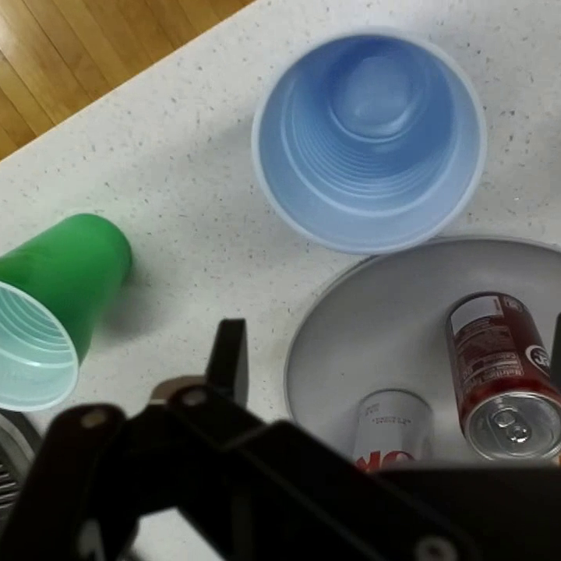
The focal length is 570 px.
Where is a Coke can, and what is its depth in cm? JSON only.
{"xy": [393, 429], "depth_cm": 39.1}
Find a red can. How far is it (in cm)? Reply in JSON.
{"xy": [495, 359], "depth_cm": 31.3}
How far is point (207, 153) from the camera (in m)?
0.362
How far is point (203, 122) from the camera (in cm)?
35.2
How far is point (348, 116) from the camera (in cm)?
33.3
